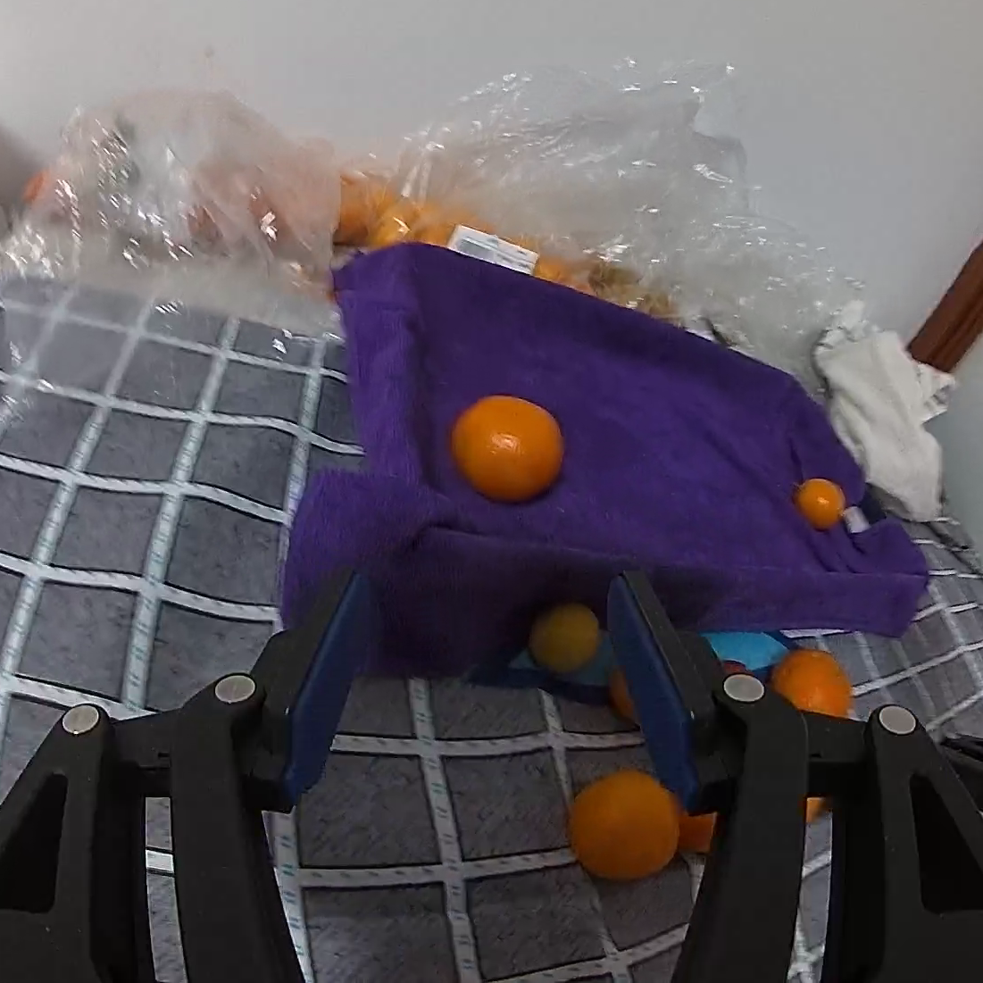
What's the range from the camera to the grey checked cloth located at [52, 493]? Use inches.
5.6 inches

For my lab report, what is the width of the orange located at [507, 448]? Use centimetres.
4.4 centimetres

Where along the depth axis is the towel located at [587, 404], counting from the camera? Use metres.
0.304 metres

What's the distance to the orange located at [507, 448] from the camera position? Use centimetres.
20.2 centimetres

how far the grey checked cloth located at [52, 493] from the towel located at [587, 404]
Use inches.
10.3 inches

